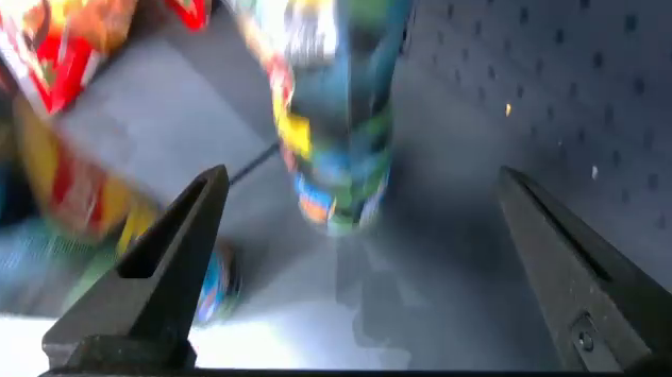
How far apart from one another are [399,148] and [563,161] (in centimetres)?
12.5

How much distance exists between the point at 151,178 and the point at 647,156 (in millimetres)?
348

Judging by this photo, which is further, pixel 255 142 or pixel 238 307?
pixel 255 142

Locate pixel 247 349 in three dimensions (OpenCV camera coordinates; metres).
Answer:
(-0.057, 0.104, 0.223)

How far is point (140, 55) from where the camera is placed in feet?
1.10

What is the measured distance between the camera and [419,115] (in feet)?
0.96

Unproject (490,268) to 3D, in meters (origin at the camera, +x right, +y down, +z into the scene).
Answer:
(0.106, 0.055, 0.241)

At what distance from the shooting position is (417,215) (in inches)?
10.15

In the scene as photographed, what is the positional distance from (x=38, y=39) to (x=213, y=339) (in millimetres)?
283

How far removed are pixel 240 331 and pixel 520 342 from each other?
179mm

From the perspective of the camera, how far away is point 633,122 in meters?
0.21

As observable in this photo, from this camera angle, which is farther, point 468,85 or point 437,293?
point 468,85

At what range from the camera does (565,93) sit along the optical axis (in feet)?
0.77

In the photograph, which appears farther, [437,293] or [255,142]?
[255,142]

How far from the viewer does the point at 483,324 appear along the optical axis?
0.23m

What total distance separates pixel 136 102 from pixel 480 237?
0.31 m

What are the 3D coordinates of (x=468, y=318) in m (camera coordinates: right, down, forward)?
(0.086, 0.085, 0.228)

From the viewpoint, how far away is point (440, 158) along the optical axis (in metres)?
0.28

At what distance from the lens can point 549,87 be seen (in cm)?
24.0

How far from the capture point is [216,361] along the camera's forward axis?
0.726 feet
